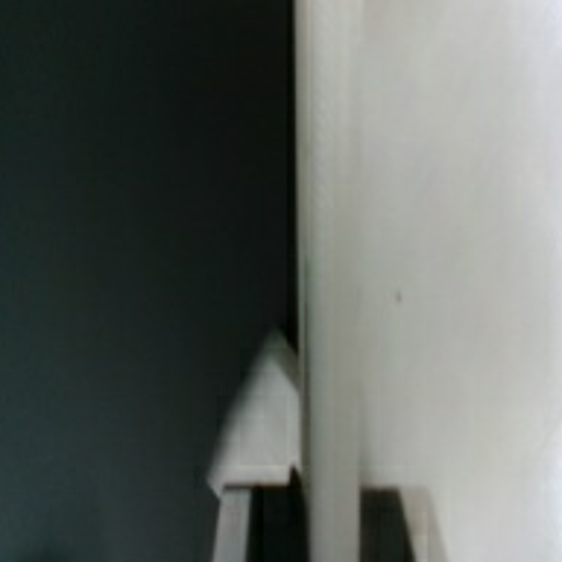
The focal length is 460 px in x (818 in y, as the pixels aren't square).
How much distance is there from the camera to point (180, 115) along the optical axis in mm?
164

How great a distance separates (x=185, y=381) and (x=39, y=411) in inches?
2.11

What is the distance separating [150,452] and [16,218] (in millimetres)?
67

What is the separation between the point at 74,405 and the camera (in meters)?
0.172

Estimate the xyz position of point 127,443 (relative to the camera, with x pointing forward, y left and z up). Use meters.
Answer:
(0.173, 0.057, -0.034)

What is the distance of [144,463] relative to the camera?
0.174m

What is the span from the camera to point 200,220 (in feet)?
0.548

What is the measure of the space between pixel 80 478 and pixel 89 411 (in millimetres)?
15

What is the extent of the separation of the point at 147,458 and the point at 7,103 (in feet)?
0.282

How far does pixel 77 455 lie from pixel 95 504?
12mm

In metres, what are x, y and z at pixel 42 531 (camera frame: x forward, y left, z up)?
(0.176, 0.089, -0.053)

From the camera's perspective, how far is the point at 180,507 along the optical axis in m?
0.175

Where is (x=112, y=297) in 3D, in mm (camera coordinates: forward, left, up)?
(169, 61, -3)

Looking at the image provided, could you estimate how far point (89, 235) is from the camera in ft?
0.549

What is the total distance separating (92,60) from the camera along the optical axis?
0.163 m

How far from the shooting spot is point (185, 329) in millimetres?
170

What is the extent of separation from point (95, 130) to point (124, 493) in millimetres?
75

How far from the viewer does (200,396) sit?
172 millimetres
